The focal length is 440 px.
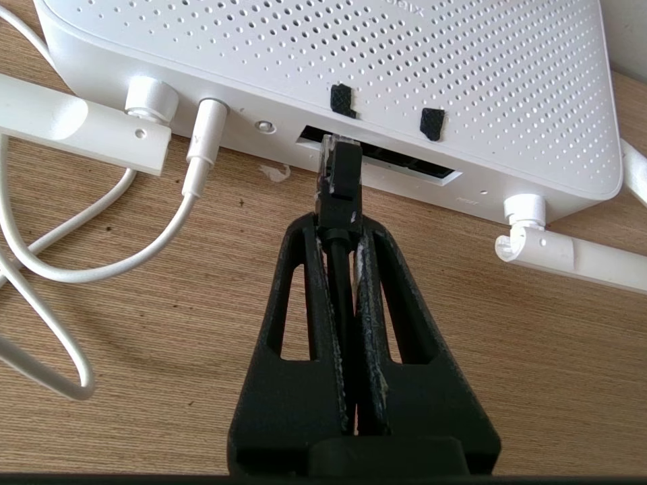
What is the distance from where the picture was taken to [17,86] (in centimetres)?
10.0

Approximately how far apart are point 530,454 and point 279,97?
0.481ft

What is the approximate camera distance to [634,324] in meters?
0.19

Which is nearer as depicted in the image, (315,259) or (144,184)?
(315,259)

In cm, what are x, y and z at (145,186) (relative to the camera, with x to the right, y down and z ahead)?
(-5.5, -1.7, 13.3)

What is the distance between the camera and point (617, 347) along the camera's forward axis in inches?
7.24

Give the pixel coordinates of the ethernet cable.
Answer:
[338, 175]

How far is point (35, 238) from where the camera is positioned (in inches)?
4.60

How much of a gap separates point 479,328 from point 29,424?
144 mm

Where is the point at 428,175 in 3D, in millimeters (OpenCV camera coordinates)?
(36, -23, 154)

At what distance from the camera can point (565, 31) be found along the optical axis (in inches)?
6.48

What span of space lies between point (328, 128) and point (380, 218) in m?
0.04

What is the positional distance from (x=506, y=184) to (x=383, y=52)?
6.0 cm

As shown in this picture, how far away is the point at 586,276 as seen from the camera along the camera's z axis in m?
0.16

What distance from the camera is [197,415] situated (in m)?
0.12

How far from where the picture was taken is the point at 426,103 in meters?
0.14

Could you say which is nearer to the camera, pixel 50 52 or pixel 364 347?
pixel 364 347

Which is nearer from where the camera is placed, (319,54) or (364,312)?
(364,312)
